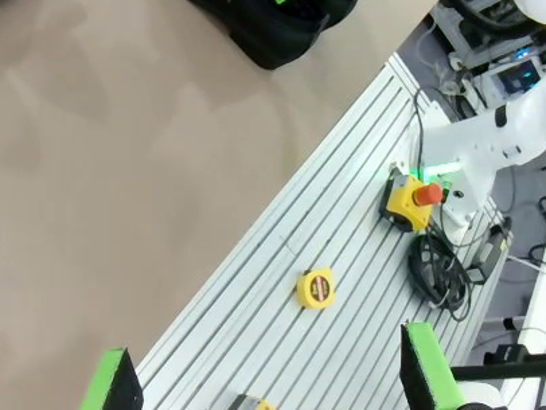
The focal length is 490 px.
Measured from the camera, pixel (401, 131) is 0.953 m away.
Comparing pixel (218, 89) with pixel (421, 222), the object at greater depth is pixel (421, 222).
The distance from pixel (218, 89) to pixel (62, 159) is 0.201 m.
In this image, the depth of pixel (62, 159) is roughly 0.427 m.
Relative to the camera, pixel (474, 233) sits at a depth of 1.029 m.
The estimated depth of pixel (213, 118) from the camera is 0.536 m.
